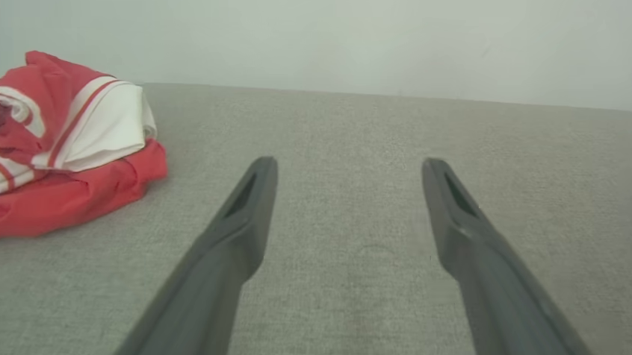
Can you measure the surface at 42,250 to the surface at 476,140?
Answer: About 33.7 centimetres
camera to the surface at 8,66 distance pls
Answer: About 60.1 centimetres
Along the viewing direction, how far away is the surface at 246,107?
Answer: About 37.4 centimetres
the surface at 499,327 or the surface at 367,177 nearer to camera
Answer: The surface at 499,327
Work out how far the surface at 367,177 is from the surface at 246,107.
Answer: About 16.6 centimetres
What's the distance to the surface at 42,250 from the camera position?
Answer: About 22.3 centimetres
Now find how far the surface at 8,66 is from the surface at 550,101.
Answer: About 92.0 centimetres
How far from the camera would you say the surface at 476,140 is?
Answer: About 32.6 centimetres
